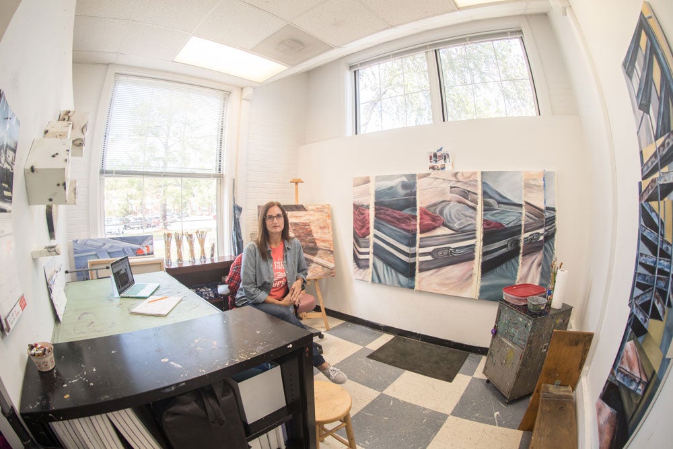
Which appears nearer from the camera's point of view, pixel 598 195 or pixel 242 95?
pixel 598 195

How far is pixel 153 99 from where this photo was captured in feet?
10.4

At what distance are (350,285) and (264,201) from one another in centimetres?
168

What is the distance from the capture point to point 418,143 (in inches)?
120

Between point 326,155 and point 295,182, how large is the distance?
602 mm

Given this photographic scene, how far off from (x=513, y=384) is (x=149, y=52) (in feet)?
14.2

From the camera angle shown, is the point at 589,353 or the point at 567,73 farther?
the point at 567,73

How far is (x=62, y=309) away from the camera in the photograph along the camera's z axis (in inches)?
59.5

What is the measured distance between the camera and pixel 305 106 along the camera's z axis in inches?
169

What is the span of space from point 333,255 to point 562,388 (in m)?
2.51

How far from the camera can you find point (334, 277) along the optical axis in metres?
3.79

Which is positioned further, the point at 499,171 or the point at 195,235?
the point at 195,235

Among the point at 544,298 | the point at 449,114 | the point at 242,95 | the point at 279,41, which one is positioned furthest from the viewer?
the point at 242,95

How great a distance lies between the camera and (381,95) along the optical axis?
140 inches

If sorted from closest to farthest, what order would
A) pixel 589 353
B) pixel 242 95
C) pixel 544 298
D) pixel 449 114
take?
pixel 589 353
pixel 544 298
pixel 449 114
pixel 242 95

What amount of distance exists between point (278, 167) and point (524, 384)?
3.64 m

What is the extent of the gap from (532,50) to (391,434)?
357 centimetres

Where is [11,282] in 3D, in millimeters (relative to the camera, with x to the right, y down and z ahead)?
(-938, 167, 794)

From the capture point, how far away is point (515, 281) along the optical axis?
2.59m

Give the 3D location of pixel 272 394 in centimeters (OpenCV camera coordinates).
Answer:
(-27, 71, 115)

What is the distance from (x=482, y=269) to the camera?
2.71 meters

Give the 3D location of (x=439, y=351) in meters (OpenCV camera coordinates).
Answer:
(1.06, 1.31, 2.83)

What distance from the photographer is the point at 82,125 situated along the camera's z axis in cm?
158
